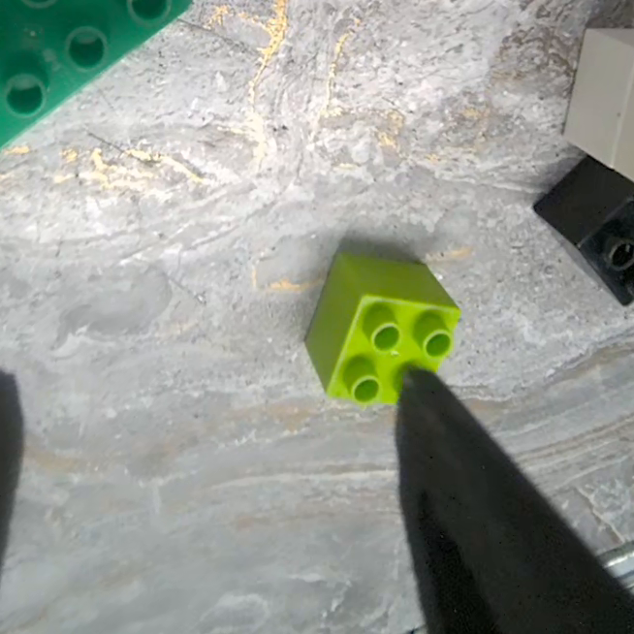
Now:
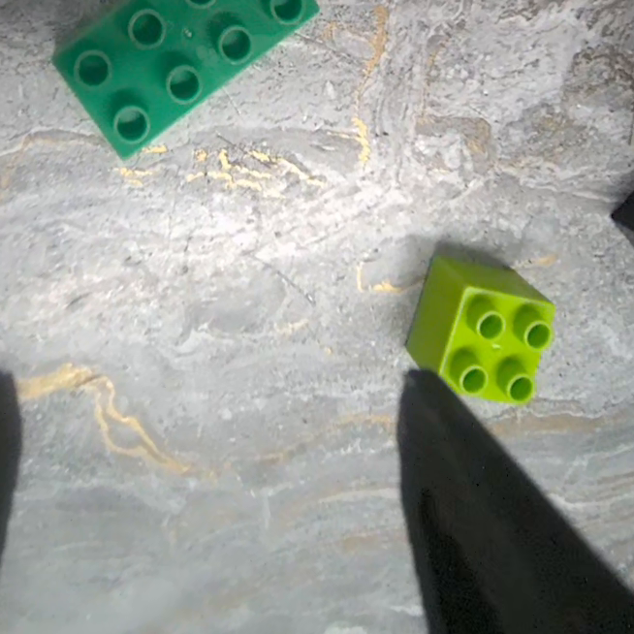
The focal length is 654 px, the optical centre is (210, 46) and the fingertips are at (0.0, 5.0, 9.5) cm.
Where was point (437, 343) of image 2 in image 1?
[332, 350]
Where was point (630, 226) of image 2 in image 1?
[552, 221]
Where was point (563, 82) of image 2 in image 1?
[489, 69]
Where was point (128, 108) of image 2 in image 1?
out of view
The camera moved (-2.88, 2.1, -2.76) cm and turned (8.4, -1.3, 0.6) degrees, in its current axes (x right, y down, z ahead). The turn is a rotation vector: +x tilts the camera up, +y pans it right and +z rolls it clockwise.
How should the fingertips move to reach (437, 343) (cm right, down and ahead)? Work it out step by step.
Same point in image 1: (332, 350)
Lens distortion: small
With the camera's turn undone = (332, 350) rotated by (-8.4, 1.3, -0.6) degrees = (363, 476)
Disparity in y = 476 − 343 = 133 px
Pixels from centre = 476 − 46 = 430 px
Depth = (focal length × move down − pixels from centre × move ahead) / disparity = (654 × 2.1 − 430 × (-2.76)) / 133 = (1373.4 − (-1186.8)) / 133 = 2560.2 / 133 = 19.2 cm
Right of the camera ≈ 6.7 cm
Down from the camera ≈ 8.2 cm
Offset = (right, down, depth) − fingertips = (6.7, 8.2, 19.2) − (0.0, 5.0, 9.5) = (6.7, 3.2, 9.7) cm
Between the fingers? no
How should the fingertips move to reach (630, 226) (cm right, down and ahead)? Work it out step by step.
Same point in image 1: (552, 221)
Lens distortion: small
With the camera's turn undone = (552, 221) rotated by (-8.4, 1.3, -0.6) degrees = (592, 328)
Disparity in y = 328 − 226 = 102 px
Pixels from centre = 328 − 46 = 282 px
Depth = (focal length × move down − pixels from centre × move ahead) / disparity = (654 × 2.1 − 282 × (-2.76)) / 102 = (1373.4 − (-778.32)) / 102 = 2151.72 / 102 = 21.1 cm
Right of the camera ≈ 13.6 cm
Down from the camera ≈ 5.5 cm
Offset = (right, down, depth) − fingertips = (13.6, 5.5, 21.1) − (0.0, 5.0, 9.5) = (13.6, 0.5, 11.6) cm
Between the fingers? no
